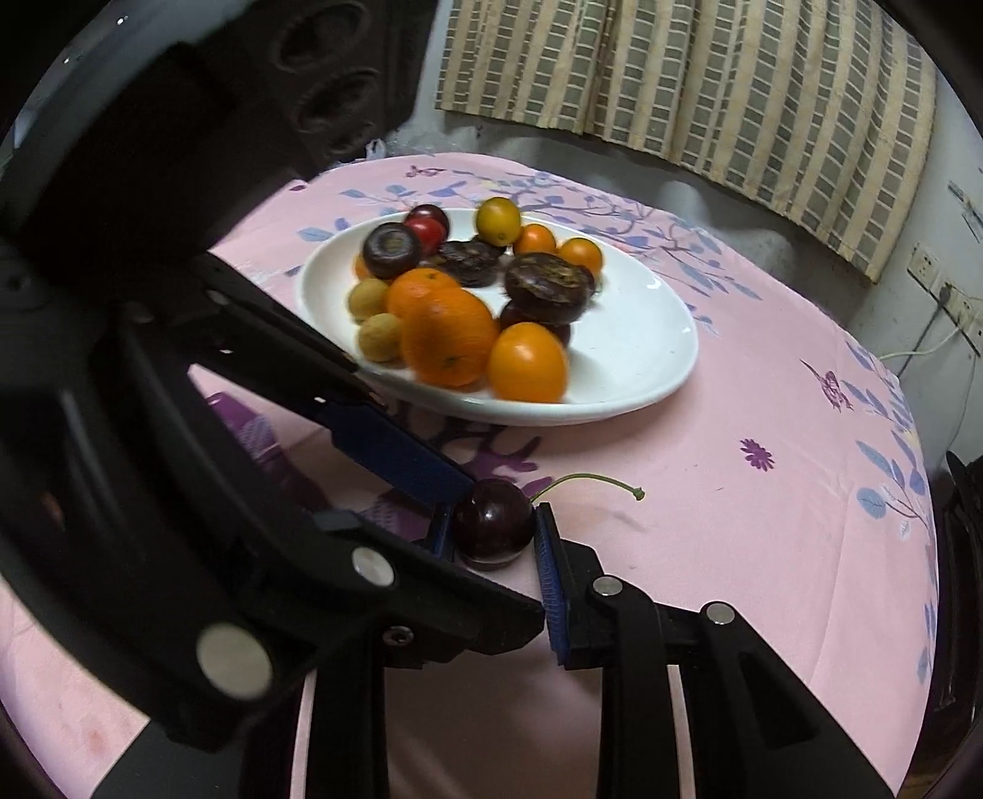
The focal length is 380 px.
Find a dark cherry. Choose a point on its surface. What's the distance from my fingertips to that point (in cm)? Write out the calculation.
Where the fingertips would meet: at (497, 523), depth ≈ 12.9 cm
Dark cherry: at (493, 522), depth ≈ 10.8 cm
Forward = object depth - fingertip depth = 10.8 - 12.9 = -2.1 cm
Right of the fingertips ≈ -0.1 cm
Down from the fingertips ≈ -0.6 cm
Total distance = √(forward² + right² + down²) = √((-2.1)² + (-0.1)² + (-0.6)²) = 2.2 cm
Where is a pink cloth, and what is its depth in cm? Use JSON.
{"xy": [779, 470], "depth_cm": 17.7}
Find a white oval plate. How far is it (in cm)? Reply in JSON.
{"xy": [633, 345], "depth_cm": 23.4}
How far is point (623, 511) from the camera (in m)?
0.15
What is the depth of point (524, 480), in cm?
16.0
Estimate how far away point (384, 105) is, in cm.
7.4
